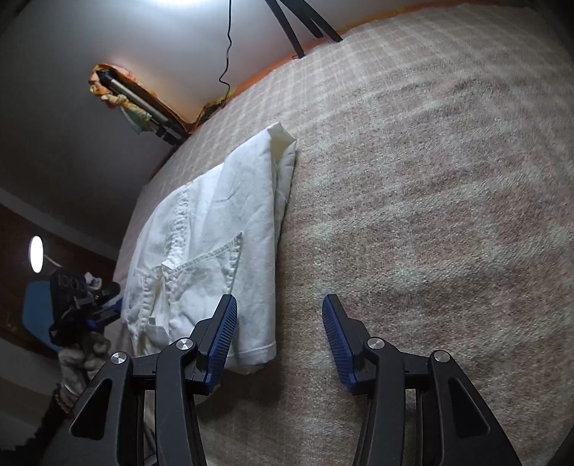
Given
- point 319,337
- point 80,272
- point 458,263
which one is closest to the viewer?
point 458,263

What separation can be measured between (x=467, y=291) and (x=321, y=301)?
82 millimetres

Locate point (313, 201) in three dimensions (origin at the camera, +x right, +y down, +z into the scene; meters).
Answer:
(0.019, -0.022, 0.160)

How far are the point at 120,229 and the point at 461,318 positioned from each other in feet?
5.046

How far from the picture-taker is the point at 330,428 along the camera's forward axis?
0.089 meters

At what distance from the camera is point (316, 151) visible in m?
0.180

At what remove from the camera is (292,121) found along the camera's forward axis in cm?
22.2

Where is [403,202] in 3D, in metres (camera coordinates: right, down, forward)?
(0.066, -0.018, 0.119)

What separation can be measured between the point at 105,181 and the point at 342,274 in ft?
3.361

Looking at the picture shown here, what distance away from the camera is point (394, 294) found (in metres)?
0.104

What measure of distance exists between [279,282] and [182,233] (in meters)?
0.111

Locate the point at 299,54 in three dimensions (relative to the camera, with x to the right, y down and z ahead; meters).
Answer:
(0.024, -0.298, 0.298)

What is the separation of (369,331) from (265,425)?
0.306 feet

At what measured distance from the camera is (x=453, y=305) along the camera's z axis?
8.2 cm

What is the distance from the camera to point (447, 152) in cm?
11.1

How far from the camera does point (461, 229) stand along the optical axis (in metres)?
0.093

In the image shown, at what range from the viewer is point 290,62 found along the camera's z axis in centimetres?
32.0

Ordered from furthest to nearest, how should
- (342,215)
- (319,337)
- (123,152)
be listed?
1. (123,152)
2. (342,215)
3. (319,337)

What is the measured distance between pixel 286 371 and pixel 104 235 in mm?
1688

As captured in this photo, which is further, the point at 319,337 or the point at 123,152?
the point at 123,152

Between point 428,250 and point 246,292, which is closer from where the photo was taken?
point 428,250

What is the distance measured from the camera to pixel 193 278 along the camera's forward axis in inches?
6.16

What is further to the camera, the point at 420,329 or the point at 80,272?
the point at 80,272
